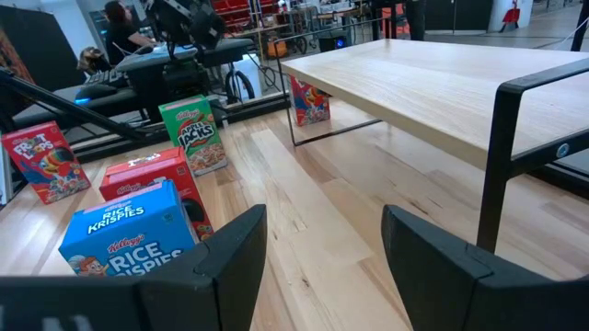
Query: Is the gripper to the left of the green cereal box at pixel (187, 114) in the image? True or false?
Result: False.
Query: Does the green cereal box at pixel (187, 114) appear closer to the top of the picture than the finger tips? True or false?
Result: True.
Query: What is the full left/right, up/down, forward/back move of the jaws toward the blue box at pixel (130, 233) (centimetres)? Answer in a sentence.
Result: The TCP reaches the blue box at pixel (130, 233) after a tool-frame translation of 12.8 cm to the left, 5.9 cm down and 7.9 cm forward.
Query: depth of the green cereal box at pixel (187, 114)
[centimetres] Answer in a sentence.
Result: The green cereal box at pixel (187, 114) has a depth from the camera of 46.4 cm.
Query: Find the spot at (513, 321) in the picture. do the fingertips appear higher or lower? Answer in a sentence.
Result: The fingertips are higher in the picture.
